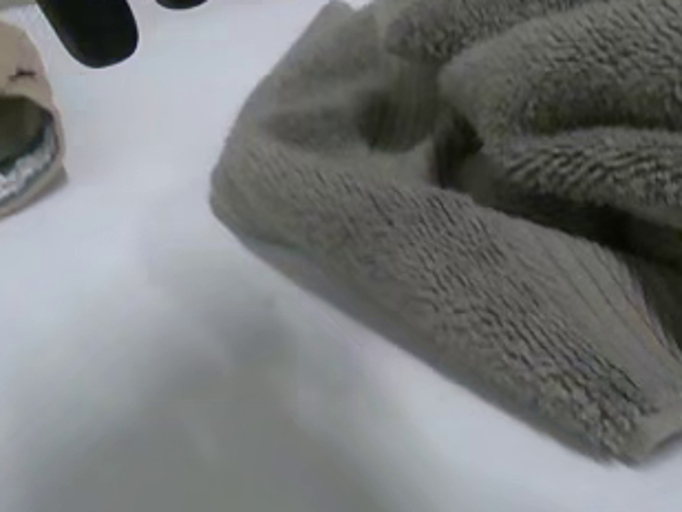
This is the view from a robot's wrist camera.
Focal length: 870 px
In camera coordinates, the surface at (23, 109) has a depth of 35.4 cm.
Of the surface at (219, 60) and the surface at (60, 175), the more distant from the viewpoint is the surface at (219, 60).
As the crow flies, the surface at (279, 449) to the surface at (36, 206) is 17.0 cm.
In camera coordinates, the surface at (221, 290) has a depth of 26.2 cm.
